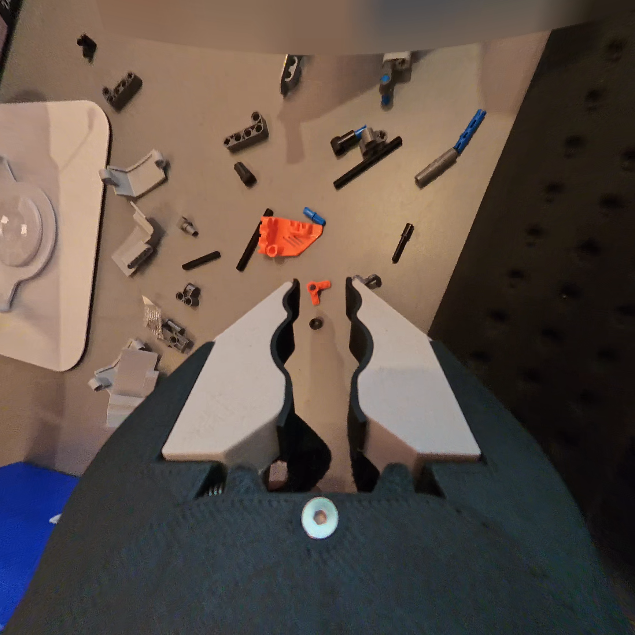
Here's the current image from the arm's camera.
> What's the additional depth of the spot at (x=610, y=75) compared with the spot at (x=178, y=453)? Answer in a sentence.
The distance from the camera to the spot at (x=610, y=75) exceeds that to the spot at (x=178, y=453) by 6.5 centimetres.
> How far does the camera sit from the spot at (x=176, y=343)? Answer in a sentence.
From where the picture was taken, the spot at (x=176, y=343) is about 21.7 centimetres away.
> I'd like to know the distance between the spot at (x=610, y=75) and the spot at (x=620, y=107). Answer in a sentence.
The segment joining the spot at (x=610, y=75) and the spot at (x=620, y=107) has a length of 1.6 centimetres.
